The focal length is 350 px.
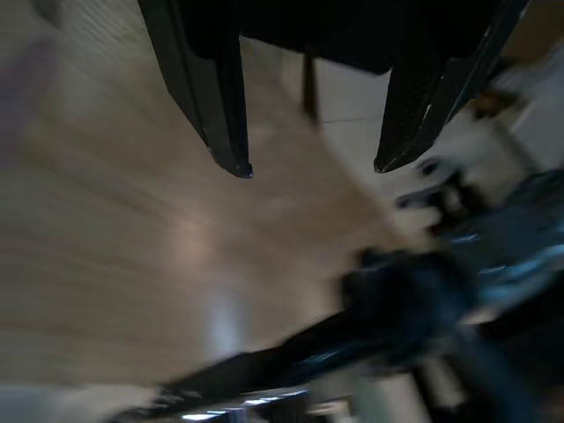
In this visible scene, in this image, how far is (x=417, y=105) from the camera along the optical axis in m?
0.079

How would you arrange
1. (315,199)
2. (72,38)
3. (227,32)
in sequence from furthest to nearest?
(315,199)
(72,38)
(227,32)

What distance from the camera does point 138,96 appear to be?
22.9 cm

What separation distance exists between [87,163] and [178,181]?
0.070 metres

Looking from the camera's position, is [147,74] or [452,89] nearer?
[452,89]

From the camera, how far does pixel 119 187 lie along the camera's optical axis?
0.291m

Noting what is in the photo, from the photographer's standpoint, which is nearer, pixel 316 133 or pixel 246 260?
pixel 316 133

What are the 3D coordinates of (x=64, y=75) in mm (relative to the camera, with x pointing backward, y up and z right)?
(-207, 82, -130)

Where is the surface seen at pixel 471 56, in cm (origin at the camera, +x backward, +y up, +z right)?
(-6.6, 3.0, 3.5)

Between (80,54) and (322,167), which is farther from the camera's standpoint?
(322,167)

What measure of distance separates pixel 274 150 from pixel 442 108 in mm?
233

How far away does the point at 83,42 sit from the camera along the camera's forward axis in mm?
195

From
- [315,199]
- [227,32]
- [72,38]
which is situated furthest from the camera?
[315,199]

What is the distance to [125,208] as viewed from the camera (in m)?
0.315

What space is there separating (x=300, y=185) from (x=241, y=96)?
27.0cm

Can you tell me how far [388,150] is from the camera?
9.9 centimetres

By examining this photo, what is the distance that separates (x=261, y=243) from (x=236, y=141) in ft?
1.135

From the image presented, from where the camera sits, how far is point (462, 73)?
0.227 ft

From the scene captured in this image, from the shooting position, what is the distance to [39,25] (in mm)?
183

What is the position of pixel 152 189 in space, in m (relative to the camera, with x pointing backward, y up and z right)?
(-0.303, 0.022, -0.114)

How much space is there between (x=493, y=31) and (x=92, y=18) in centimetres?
20.0

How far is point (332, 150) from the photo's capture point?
321 mm

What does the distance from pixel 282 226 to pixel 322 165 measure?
0.342 ft
